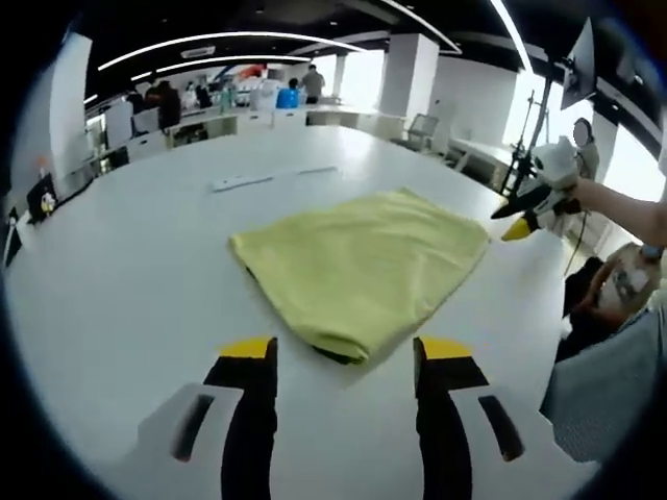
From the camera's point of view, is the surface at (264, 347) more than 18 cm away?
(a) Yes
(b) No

b

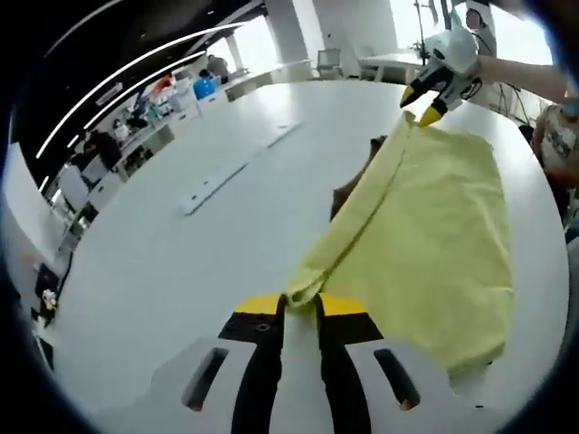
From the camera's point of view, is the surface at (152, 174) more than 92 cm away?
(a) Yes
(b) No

b

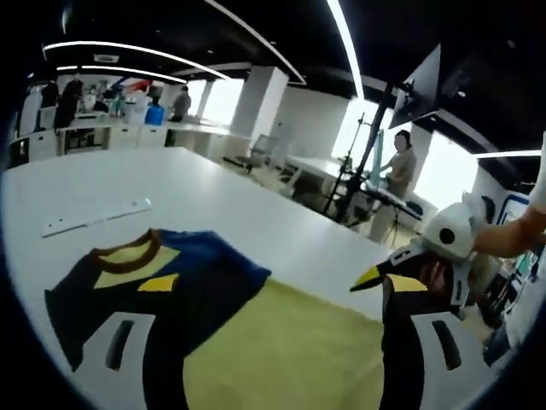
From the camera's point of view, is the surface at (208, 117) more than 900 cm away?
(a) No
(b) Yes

a

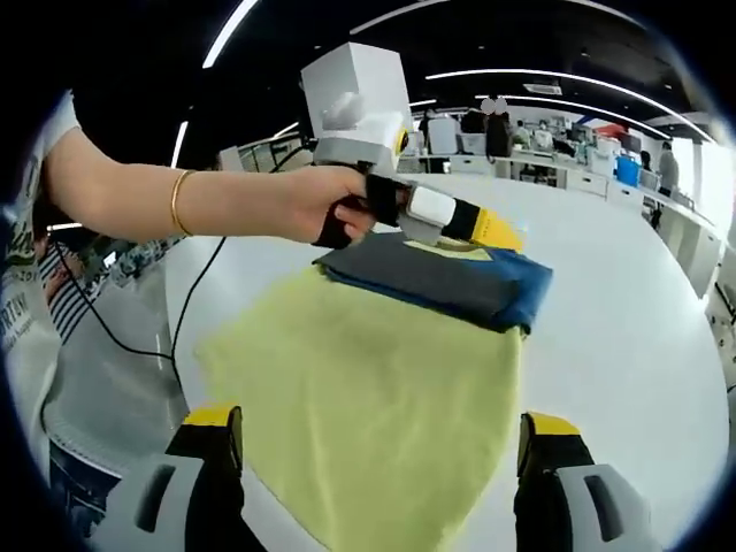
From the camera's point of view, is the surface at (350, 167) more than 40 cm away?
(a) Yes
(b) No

b

